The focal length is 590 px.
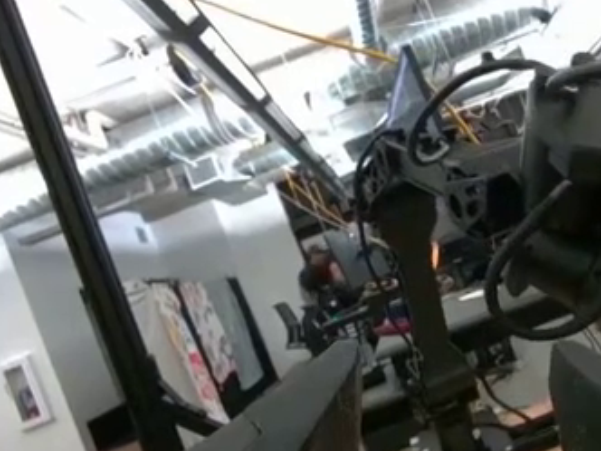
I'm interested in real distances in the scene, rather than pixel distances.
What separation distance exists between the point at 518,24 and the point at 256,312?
3.494 meters

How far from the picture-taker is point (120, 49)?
13.121ft

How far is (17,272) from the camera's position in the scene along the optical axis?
5.399m

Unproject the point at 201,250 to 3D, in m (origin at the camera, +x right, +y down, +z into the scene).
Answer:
(-0.895, 0.250, 5.803)

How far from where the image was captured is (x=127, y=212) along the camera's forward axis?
569.9cm

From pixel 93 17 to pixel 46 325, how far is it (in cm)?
283.8

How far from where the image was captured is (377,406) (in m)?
1.052

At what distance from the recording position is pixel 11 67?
838mm

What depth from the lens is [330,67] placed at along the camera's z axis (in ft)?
15.426

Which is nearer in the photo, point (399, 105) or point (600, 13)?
point (399, 105)

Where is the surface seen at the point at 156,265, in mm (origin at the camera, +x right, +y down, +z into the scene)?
(-1271, 374, 5655)

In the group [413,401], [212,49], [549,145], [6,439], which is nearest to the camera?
[549,145]

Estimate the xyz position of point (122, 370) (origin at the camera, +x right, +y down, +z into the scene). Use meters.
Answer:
(-0.221, 0.186, 0.787)

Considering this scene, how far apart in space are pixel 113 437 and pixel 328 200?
287.3 centimetres

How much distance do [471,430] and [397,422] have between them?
1.110ft

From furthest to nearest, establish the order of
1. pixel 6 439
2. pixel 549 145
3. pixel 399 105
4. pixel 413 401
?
pixel 6 439
pixel 399 105
pixel 413 401
pixel 549 145

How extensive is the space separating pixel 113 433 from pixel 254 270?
1901 millimetres

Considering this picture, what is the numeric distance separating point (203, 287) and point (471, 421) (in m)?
5.286

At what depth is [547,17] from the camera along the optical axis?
445.6cm

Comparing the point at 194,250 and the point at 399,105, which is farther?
the point at 194,250

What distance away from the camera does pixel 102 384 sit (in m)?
5.535

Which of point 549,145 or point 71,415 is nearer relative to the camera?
point 549,145

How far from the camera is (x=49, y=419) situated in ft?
17.095
